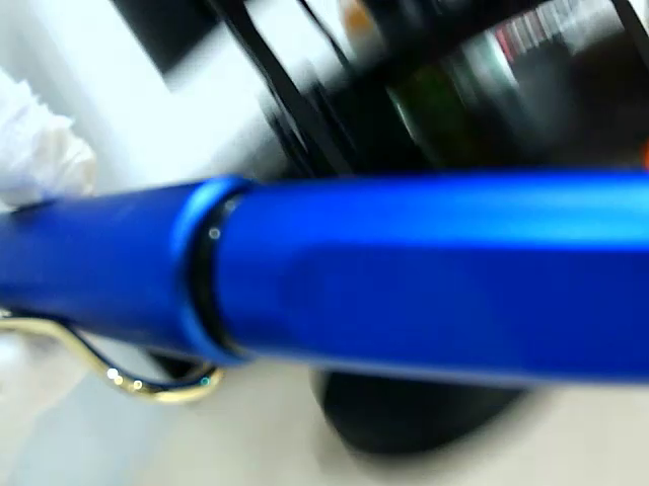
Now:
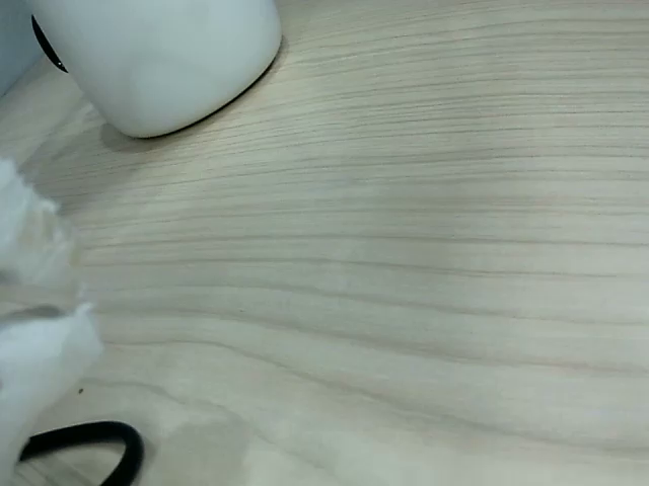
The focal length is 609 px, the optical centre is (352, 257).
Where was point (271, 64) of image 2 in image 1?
out of view
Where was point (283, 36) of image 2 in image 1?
out of view
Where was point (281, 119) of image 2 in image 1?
out of view
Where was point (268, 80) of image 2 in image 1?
out of view
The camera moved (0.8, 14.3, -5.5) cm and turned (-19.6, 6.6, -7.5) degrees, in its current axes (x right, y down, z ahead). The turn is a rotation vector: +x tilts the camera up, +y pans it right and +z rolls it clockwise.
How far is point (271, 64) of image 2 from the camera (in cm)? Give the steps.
In image 1: out of view, so can't triangulate
Estimated depth ≈ 13.0 cm
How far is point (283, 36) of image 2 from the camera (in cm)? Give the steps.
In image 1: out of view, so can't triangulate
Estimated depth ≈ 13.7 cm
